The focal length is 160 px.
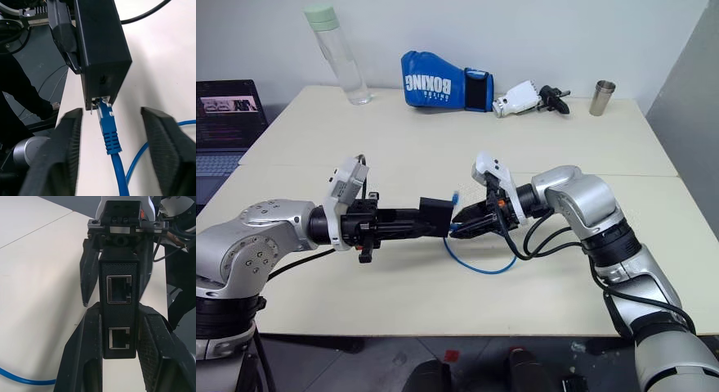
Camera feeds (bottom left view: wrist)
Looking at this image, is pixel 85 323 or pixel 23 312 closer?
pixel 85 323

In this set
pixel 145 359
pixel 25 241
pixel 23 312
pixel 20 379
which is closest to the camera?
pixel 145 359

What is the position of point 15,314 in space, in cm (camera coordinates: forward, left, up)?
(23.4, 11.8, -3.0)

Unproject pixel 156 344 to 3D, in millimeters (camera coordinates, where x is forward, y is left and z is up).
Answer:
(60, -22, -19)

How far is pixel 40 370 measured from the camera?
19.1cm

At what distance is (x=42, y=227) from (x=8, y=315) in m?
0.304

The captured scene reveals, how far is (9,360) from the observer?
18.8 cm

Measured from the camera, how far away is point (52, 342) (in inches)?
8.68

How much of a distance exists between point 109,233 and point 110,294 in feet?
0.258

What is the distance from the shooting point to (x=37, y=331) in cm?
22.5

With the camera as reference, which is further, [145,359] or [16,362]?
[16,362]

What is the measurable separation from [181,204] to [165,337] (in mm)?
237

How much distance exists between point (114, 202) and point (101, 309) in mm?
109

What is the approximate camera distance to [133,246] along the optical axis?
14.1 cm

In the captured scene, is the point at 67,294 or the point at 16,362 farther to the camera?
the point at 67,294

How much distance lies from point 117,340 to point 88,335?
26 millimetres

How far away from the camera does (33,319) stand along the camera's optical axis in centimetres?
23.7

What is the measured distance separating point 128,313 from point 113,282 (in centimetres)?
1.7

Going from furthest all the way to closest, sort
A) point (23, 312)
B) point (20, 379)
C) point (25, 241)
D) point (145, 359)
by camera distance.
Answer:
1. point (25, 241)
2. point (23, 312)
3. point (20, 379)
4. point (145, 359)

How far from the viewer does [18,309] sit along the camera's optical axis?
24.1 cm

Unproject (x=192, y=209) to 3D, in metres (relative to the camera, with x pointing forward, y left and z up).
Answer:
(0.226, -0.138, 0.123)

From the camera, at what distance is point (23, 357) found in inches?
7.67

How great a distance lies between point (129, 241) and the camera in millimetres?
141
